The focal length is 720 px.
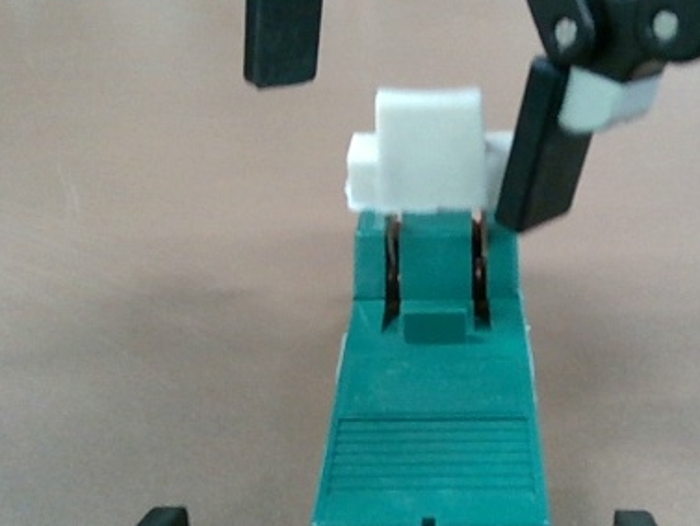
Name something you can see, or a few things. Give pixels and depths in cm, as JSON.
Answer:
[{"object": "white lever", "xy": [427, 157], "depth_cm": 17.5}]

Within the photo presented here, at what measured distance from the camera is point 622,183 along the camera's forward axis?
0.299m

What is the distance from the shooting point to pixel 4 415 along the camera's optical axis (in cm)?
20.6

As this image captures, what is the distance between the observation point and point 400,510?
0.416 feet

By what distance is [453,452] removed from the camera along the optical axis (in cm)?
13.6

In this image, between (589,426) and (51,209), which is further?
(51,209)

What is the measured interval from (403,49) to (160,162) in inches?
8.23

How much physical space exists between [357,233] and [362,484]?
0.068 m

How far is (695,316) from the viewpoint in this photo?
0.215 metres

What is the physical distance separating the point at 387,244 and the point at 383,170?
18 mm

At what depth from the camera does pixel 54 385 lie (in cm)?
21.6

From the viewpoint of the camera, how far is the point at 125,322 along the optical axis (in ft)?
0.785

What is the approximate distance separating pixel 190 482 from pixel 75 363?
2.58 inches

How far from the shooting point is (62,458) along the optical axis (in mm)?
190

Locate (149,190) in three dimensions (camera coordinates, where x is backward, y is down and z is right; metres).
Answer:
(-0.324, -0.031, -0.085)

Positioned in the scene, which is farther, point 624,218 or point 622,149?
point 622,149

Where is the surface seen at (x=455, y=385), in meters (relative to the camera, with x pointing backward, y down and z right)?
(-0.152, 0.026, 0.023)

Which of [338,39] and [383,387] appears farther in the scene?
[338,39]
